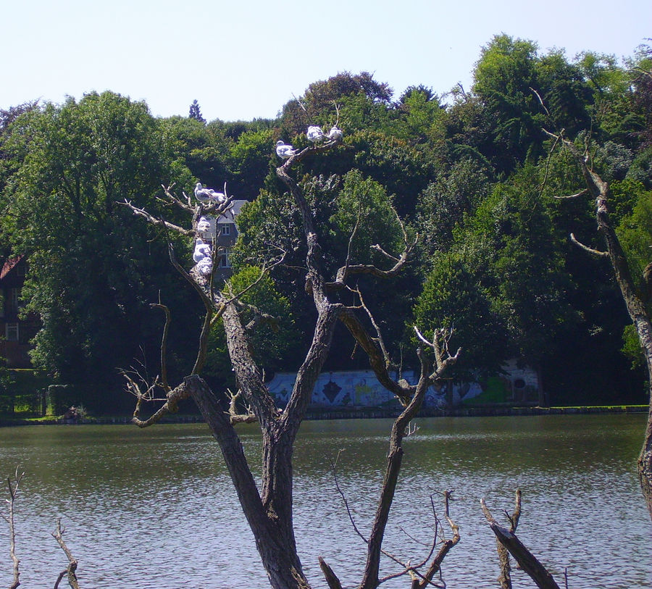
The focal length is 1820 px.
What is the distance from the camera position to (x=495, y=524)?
10.9 meters

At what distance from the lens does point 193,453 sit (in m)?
73.2

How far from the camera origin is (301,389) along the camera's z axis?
13461mm

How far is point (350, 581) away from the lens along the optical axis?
3178 cm

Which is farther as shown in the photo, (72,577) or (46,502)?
(46,502)

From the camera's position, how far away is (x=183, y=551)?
3847 centimetres

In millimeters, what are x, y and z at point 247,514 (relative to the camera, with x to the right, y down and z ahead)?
(-566, 1580, 13133)

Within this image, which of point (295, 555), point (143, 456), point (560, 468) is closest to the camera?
point (295, 555)

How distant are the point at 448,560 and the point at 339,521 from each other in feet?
29.5

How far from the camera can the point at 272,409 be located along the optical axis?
44.0 feet

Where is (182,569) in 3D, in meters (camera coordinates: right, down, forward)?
(-2.78, 5.31, 35.31)

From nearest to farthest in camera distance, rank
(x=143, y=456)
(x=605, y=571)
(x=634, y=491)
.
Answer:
(x=605, y=571) → (x=634, y=491) → (x=143, y=456)

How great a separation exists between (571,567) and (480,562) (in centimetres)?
179

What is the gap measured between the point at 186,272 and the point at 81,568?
2189 cm

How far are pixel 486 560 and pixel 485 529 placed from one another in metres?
6.37

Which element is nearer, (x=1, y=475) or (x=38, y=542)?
(x=38, y=542)

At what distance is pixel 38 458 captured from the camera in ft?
232

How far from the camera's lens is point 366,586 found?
506 inches

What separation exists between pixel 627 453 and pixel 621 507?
19.2m

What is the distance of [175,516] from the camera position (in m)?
46.6

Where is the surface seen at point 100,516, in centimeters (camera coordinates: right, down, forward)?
(-580, 570, 4691)

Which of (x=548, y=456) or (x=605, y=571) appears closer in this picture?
(x=605, y=571)

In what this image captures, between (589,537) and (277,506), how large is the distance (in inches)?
1040
